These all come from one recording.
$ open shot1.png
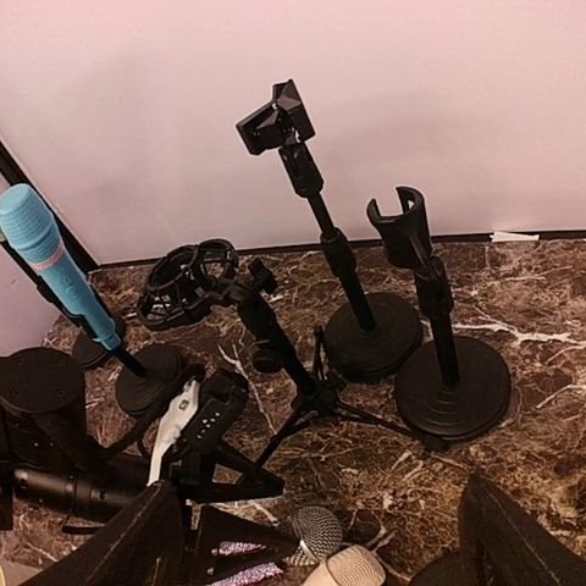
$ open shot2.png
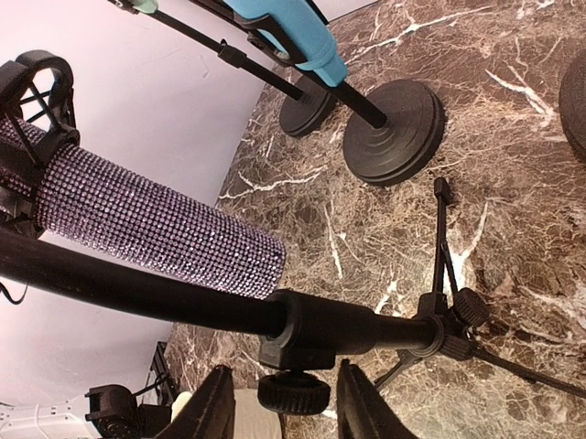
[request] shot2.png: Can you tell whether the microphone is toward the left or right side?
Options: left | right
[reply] left
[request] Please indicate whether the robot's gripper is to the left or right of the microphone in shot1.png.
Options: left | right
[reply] right
